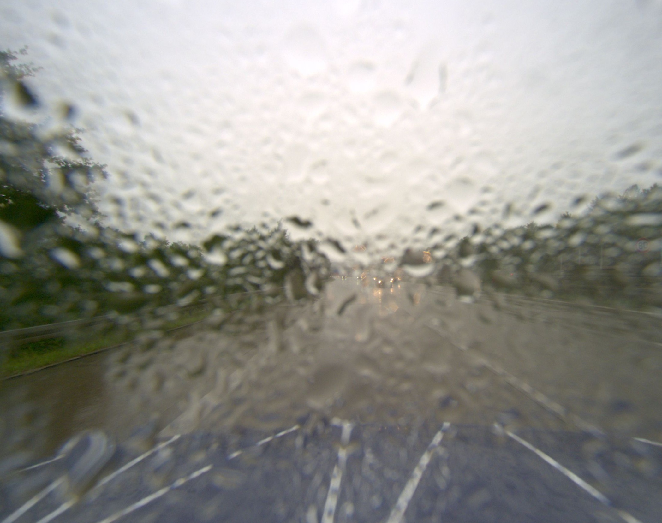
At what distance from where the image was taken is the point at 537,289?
17619mm

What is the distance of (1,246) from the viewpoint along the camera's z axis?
29.0ft

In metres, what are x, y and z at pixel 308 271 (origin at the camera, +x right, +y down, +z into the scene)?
(-4.56, 2.32, 61.60)

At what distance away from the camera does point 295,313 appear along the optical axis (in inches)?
497

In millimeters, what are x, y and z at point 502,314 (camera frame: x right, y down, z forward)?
(6245, 1914, 9920)

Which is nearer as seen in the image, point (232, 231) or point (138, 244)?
point (232, 231)

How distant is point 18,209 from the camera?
952 centimetres

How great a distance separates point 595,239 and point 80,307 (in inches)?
2616

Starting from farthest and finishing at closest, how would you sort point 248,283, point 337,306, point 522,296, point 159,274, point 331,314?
1. point 159,274
2. point 248,283
3. point 522,296
4. point 337,306
5. point 331,314

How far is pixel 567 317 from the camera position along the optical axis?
29.5ft

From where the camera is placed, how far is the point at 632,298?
35.7 ft

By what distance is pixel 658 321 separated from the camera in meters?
9.23

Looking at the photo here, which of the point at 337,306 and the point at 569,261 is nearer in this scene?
the point at 337,306

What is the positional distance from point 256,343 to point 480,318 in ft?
23.2

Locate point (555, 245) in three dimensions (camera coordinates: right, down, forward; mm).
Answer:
(39363, -2765, 47903)

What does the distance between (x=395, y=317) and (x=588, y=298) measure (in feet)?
31.1

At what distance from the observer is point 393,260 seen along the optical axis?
77084 mm

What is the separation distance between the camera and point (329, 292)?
2762cm

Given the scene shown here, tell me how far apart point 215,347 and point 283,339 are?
1.66 metres

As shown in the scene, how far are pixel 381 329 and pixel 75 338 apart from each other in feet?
24.0

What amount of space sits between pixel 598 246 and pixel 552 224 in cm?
1965

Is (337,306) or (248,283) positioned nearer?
(337,306)

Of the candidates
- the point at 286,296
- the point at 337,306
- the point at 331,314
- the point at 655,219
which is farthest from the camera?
the point at 655,219
